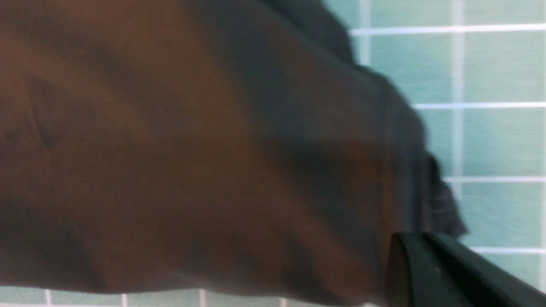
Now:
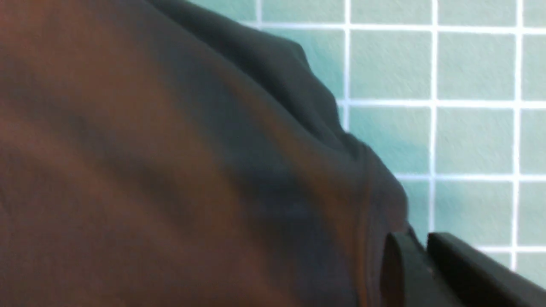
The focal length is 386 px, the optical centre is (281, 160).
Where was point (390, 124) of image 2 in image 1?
[418, 51]
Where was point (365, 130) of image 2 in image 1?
[391, 58]
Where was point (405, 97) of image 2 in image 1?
[435, 20]
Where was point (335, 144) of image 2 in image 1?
[358, 74]
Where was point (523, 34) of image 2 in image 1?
out of view
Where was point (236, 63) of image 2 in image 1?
out of view
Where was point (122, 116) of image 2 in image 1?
[146, 53]
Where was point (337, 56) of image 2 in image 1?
out of view
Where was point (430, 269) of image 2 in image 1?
on the gripper
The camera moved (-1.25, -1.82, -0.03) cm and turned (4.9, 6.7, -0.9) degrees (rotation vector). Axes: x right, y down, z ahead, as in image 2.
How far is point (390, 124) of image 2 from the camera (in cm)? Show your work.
In image 1: (418, 51)
Lens distortion: small
Without the rotation = (418, 51) rotated by (-4.9, -6.7, 0.9) degrees = (368, 91)
Shift in y = 91 − 124 = -33 px
Pixels from centre = 91 − 160 = -69 px
Depth = (focal length × move down − pixels from centre × move ahead) ÷ shift = (386 × (-1.82) − (-69) × (-0.03)) ÷ (-33) = (-702.52 − 2.07) ÷ (-33) = -704.59 ÷ (-33) = 21.4 cm
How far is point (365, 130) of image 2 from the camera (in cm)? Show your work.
In image 1: (391, 58)
Lens distortion: small
Without the rotation = (391, 58) rotated by (-4.9, -6.7, 0.9) degrees = (343, 96)
Shift in y = 96 − 130 = -34 px
Pixels from centre = 96 − 160 = -64 px
Depth = (focal length × move down − pixels from centre × move ahead) ÷ shift = (386 × (-1.82) − (-64) × (-0.03)) ÷ (-34) = (-702.52 − 1.92) ÷ (-34) = -704.44 ÷ (-34) = 20.7 cm
